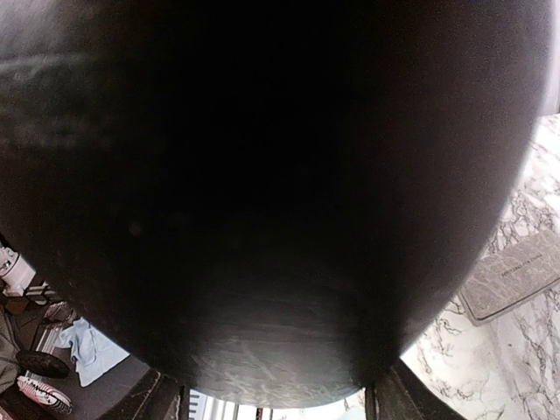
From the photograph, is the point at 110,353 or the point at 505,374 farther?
the point at 110,353

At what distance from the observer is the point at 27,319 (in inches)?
24.82

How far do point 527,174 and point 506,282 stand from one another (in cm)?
26.5

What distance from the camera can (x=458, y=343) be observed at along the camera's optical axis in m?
0.271

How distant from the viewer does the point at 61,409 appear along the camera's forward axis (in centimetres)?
32.8

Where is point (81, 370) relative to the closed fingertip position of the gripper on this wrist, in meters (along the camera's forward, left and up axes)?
(0.315, 0.340, -0.237)

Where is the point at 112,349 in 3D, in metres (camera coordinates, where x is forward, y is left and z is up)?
(0.431, 0.276, -0.243)

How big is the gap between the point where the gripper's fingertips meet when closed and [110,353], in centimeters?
47.7

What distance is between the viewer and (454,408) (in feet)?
0.725

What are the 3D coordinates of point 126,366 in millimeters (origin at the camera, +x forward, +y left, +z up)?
(399, 234, -252)

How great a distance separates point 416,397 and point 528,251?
34.9 centimetres

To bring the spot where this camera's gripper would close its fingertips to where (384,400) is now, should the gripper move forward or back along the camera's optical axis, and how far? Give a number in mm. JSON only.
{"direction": "back", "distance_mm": 20}

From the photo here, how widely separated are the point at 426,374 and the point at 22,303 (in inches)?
39.25

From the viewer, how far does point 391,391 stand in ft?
0.221

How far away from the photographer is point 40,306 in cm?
61.7

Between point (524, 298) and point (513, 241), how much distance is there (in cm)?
10.7

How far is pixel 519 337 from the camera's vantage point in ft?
0.785

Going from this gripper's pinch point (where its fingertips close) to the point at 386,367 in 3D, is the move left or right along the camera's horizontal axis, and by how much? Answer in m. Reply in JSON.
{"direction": "right", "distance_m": 0.030}

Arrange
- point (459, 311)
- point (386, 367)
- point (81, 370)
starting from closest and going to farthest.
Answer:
point (386, 367) < point (459, 311) < point (81, 370)

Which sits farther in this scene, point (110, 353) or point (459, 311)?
point (110, 353)

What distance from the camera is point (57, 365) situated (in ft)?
1.282

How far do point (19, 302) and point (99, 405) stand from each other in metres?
0.571

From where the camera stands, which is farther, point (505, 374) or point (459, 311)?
point (459, 311)

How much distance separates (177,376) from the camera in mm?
71

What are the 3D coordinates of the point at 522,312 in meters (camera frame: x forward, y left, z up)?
(0.256, -0.295, -0.123)

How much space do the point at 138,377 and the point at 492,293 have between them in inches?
19.12

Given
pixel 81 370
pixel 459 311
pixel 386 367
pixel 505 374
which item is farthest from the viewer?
pixel 81 370
